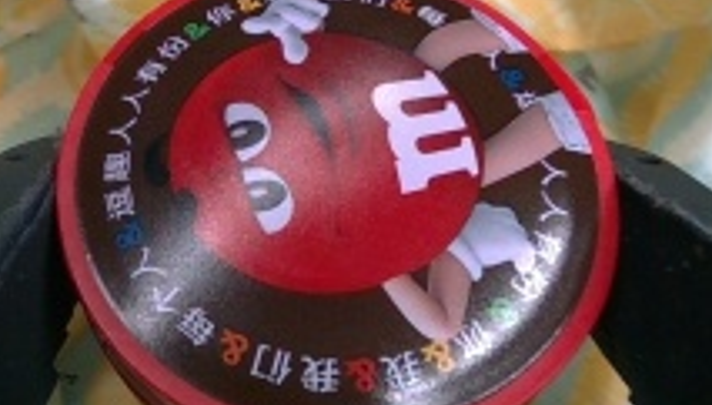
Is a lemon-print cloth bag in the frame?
no
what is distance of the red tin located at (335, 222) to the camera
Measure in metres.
0.076 m
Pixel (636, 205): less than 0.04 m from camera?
no
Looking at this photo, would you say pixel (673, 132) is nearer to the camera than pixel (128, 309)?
no
